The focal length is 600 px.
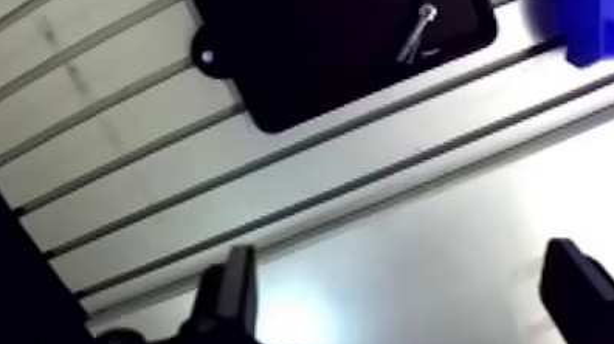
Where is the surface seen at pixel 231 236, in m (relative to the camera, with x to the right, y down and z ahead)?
(-0.065, 0.056, 0.514)

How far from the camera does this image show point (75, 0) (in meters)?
0.418

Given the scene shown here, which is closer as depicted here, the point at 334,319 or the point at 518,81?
the point at 518,81

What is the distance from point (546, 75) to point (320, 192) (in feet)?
0.703

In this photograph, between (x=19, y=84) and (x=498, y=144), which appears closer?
(x=19, y=84)

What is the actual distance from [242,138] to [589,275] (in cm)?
36.0

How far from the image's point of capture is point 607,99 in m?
0.472

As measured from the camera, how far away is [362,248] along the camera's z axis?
51.1 centimetres

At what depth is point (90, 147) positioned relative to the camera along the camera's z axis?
18.51 inches

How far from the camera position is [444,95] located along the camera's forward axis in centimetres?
46.5

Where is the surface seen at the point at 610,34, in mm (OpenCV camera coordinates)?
(245, -112, 428)

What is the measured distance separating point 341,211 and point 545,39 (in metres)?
0.224

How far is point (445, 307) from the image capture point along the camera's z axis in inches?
21.40

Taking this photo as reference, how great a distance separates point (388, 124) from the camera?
1.554ft

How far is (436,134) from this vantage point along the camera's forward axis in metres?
0.478

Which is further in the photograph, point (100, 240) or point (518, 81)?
point (100, 240)

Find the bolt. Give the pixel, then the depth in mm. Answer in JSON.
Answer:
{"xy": [417, 30], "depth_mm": 427}

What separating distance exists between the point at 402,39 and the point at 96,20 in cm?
23.3
